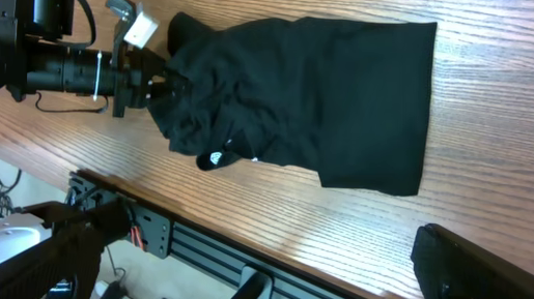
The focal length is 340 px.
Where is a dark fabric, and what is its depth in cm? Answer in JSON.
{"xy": [302, 92], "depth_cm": 40.4}
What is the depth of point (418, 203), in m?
0.375
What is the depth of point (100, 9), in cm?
58.0
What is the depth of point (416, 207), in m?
0.377
